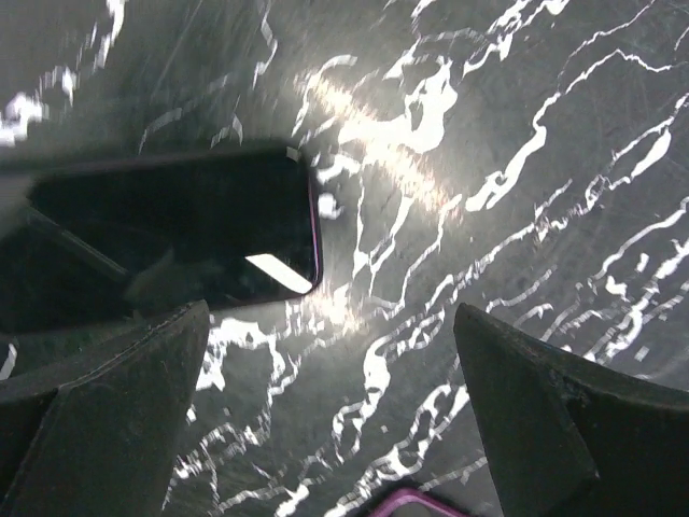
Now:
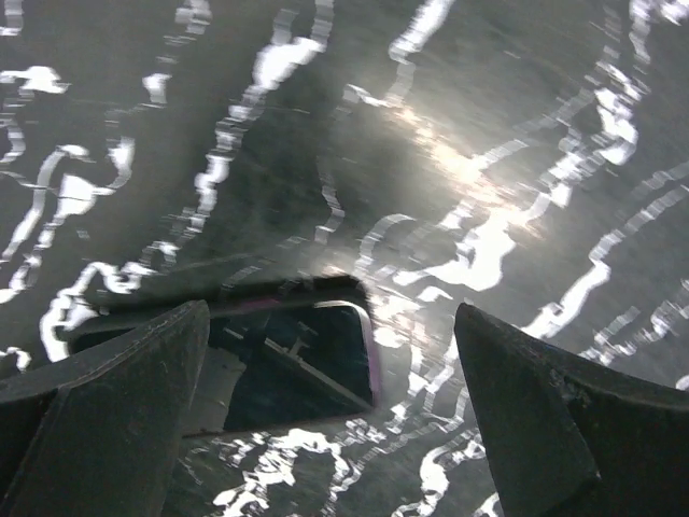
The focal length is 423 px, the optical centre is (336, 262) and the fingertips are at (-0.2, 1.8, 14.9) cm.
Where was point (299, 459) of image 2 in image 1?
[229, 357]
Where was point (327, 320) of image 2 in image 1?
[265, 179]
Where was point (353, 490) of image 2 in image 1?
[291, 391]
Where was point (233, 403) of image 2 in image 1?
[157, 281]
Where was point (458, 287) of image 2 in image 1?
[402, 148]
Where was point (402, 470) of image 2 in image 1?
[343, 365]
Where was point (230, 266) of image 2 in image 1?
[149, 110]
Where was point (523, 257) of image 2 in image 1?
[467, 117]
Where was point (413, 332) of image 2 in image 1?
[358, 200]
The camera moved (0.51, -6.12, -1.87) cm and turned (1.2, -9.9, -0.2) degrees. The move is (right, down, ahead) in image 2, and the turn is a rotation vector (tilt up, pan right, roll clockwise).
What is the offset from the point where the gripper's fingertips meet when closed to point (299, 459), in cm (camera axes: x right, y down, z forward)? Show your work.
Match in image 1: (229, 357)
Lens distortion: small
With the camera's turn undone = (229, 357) rotated by (-1.2, 9.9, 0.2) degrees = (304, 363)
Shift in y = 363 - 459 = -96 px
Pixels from centre = 363 - 262 = 101 px
Depth = (focal length * move down - pixels from centre * move ahead) / shift = (423 * (-6.12) - 101 * (-1.87)) / (-96) = (-2588.76 - (-188.87)) / (-96) = -2399.89 / (-96) = 25.0 cm
Right of the camera: about -2.2 cm
Down from the camera: about 11.8 cm
Offset = (right, down, depth) - fingertips = (-2.2, 11.8, 25.0) - (-0.2, 1.8, 14.9) = (-2.0, 10.0, 10.1) cm
Would the fingertips close on that exact spot? no
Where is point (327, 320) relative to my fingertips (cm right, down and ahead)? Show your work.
Match in image 1: (265, 179)
Lens distortion: small
With the camera's turn undone = (265, 179) rotated by (-1.2, 9.9, 0.2) degrees = (339, 189)
Shift in y = 189 - 320 = -131 px
Pixels from centre = 189 - 262 = -73 px
Depth = (focal length * move down - pixels from centre * move ahead) / shift = (423 * (-6.12) - (-73) * (-1.87)) / (-131) = (-2588.76 - 136.51) / (-131) = -2725.27 / (-131) = 20.8 cm
Right of the camera = (x - centre x) * depth / focal length = (327 - 336) * 20.8 / 423 = -0.4 cm
Down from the camera = (y - centre y) * depth / focal length = (320 - 262) * 20.8 / 423 = 2.9 cm
Offset = (right, down, depth) - fingertips = (-0.4, 2.9, 20.8) - (-0.2, 1.8, 14.9) = (-0.2, 1.1, 5.9) cm
Would the fingertips close on that exact spot? no
